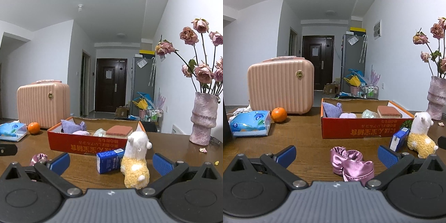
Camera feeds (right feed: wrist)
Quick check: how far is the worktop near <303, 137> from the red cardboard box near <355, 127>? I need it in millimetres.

~160 millimeters

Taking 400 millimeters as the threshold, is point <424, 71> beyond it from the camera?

Yes

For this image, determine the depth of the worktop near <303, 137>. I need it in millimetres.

~385 millimeters

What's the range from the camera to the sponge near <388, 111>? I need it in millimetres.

~416 millimeters

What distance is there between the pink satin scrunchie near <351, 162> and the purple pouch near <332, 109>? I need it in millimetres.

~271 millimeters

